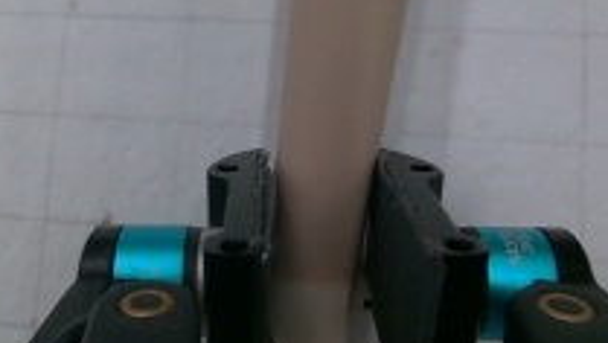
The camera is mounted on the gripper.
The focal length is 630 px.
- How far off is pixel 266,30 from whoever took this picture (centimetres)? Leave out the unit.
= 11.6
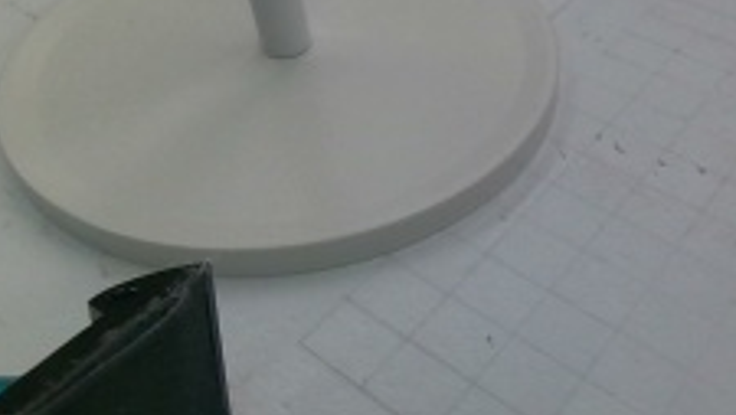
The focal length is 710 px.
- How far off is pixel 178,207 from whoever took this picture (centimetres)? Leave out the unit.
= 23.8
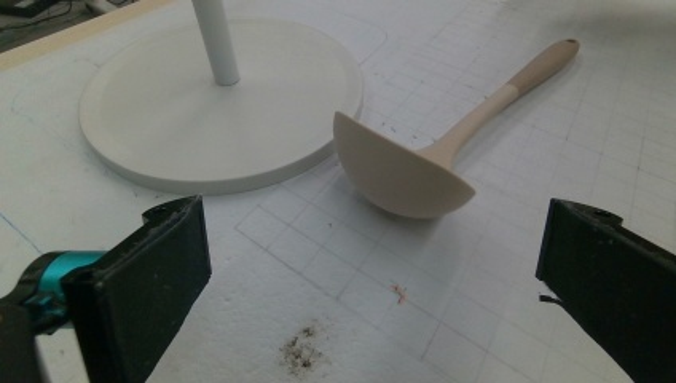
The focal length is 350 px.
- How far off is pixel 538,130 from whoever took this picture (centimetres)? Leave out the unit.
= 26.4
